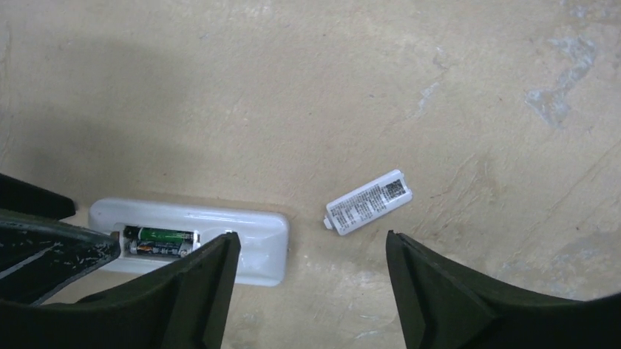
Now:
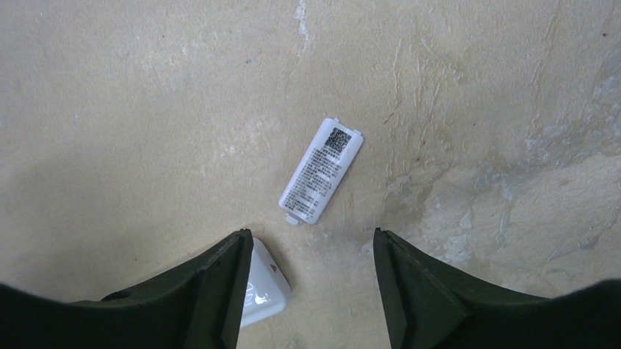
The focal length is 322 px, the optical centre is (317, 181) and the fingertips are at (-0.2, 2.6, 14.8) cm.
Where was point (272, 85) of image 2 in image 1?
[376, 122]
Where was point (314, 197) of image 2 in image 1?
[355, 217]
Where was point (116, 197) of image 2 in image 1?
[189, 115]
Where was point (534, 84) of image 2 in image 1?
[528, 232]
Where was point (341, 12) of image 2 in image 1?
[451, 111]
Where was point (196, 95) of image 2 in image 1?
[317, 90]
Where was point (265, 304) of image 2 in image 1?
[258, 272]
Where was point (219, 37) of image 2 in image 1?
[363, 66]
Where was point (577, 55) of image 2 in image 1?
[558, 230]
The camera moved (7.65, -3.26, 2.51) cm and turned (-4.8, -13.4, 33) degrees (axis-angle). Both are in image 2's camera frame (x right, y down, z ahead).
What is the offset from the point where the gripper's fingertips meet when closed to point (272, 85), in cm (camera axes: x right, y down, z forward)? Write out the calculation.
Match in image 1: (376, 122)
Lens distortion: small
With the camera's turn undone = (376, 122) rotated by (4.8, 13.4, -33) degrees = (402, 44)
Shift in x = 402 - 272 = 130 px
Pixels from centre = 402 - 317 = 85 px
Depth = (focal length * move right - pixels from centre * move ahead) / shift = (322 * 7.65 - 85 * 2.51) / 130 = (2463.3 - 213.35) / 130 = 2249.95 / 130 = 17.3 cm
Right of the camera = (x - centre x) * depth / focal length = (272 - 317) * 17.3 / 322 = -2.4 cm
Down from the camera = (y - centre y) * depth / focal length = (85 - 181) * 17.3 / 322 = -5.2 cm
From the fingertips = (right, down, depth) - fingertips = (-2.4, -5.2, 17.3) - (-0.2, 2.6, 14.8) = (-2.2, -7.8, 2.5) cm
Between the fingers? no
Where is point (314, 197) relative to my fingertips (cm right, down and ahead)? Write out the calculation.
Match in image 1: (355, 217)
Lens distortion: small
With the camera's turn undone = (355, 217) rotated by (4.8, 13.4, -33) degrees = (437, 143)
Shift in x = 437 - 314 = 123 px
Pixels from centre = 437 - 317 = 120 px
Depth = (focal length * move right - pixels from centre * move ahead) / shift = (322 * 7.65 - 120 * 2.51) / 123 = (2463.3 - 301.2) / 123 = 2162.1 / 123 = 17.6 cm
Right of the camera = (x - centre x) * depth / focal length = (314 - 317) * 17.6 / 322 = -0.2 cm
Down from the camera = (y - centre y) * depth / focal length = (197 - 181) * 17.6 / 322 = 0.9 cm
From the fingertips = (right, down, depth) - fingertips = (-0.2, 0.9, 17.6) - (-0.2, 2.6, 14.8) = (0.0, -1.7, 2.8) cm
Between the fingers? no
